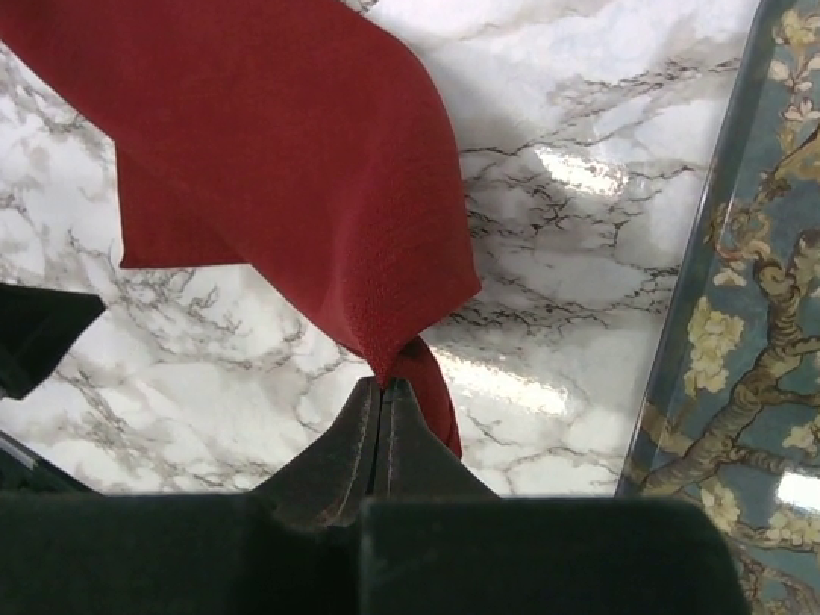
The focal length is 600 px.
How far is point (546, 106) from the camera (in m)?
0.305
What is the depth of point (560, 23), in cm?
29.7
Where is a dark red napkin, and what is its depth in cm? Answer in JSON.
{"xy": [279, 129], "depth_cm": 36.3}
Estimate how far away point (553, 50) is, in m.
0.300
